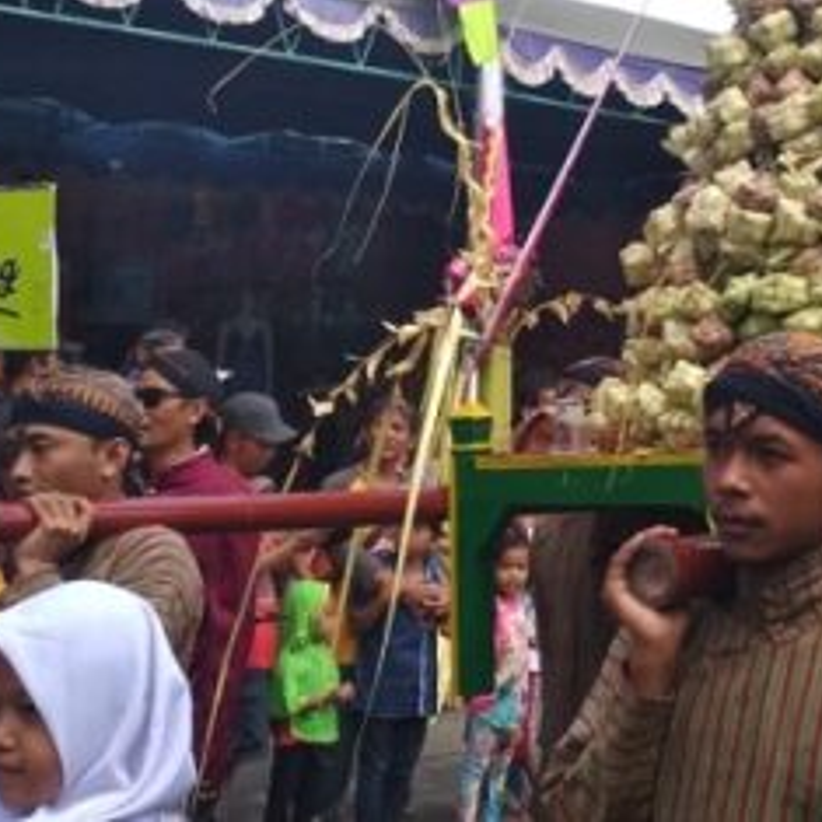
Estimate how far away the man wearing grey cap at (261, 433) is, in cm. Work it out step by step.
Opposite edges: (256, 391), (256, 488)
Physical size ~ 31.8 cm
Size in pixels = 488 - 391 = 97 px
Focal length ~ 2190 px
Depth = focal length * physical size / size in pixels = 2190 * 31.8 / 97 = 718.0 cm
